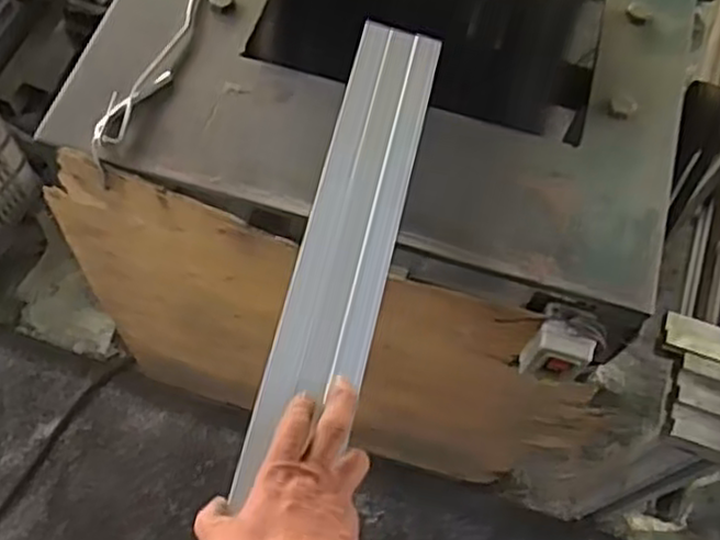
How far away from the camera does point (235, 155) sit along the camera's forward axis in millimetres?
765

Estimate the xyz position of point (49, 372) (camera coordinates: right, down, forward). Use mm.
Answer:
(-598, 198, 1493)

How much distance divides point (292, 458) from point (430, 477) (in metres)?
0.907

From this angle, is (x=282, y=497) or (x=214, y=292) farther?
(x=214, y=292)

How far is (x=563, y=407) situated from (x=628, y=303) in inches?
10.82

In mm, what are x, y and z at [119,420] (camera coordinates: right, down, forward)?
(-453, 284, 1458)

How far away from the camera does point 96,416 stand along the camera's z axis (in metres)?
1.462

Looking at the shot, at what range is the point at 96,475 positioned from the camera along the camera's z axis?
4.633ft

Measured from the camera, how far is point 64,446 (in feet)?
4.706

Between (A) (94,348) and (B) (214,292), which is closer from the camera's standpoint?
(B) (214,292)

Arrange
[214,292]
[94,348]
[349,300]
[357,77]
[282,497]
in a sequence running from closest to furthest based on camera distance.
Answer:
[282,497]
[349,300]
[357,77]
[214,292]
[94,348]

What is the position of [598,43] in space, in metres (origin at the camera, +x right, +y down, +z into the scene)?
(0.267, -0.253, 0.869)

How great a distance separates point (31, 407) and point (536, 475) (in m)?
0.970

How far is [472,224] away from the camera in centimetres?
75.8

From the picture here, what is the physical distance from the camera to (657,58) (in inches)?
33.99

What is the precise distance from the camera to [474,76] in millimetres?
810

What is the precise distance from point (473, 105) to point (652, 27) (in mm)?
244

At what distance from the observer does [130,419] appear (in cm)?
146.1

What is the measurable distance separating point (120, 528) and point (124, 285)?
573mm

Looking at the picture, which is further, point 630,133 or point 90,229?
point 90,229

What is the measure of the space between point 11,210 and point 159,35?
0.913 metres

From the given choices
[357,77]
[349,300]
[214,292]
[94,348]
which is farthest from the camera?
[94,348]

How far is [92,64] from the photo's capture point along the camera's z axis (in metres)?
0.791
